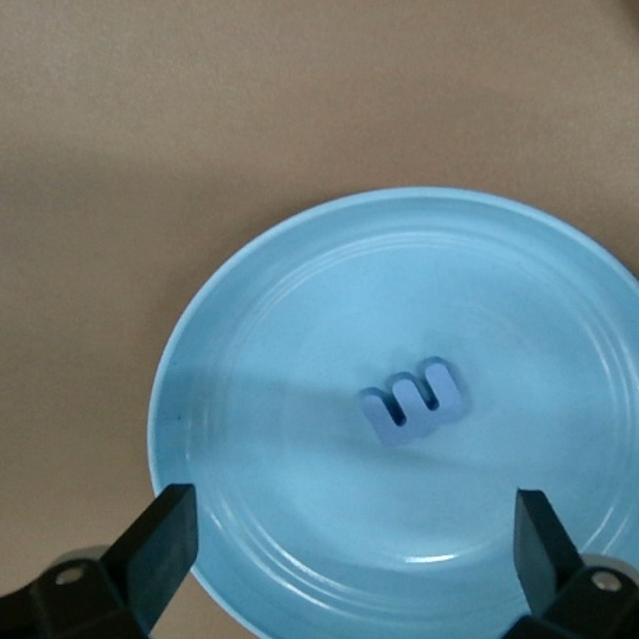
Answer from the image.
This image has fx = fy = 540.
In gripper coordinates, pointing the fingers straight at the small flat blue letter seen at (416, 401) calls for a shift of 2.0 cm right and 2.5 cm up.
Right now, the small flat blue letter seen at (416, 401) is 5.2 cm from the gripper tips.
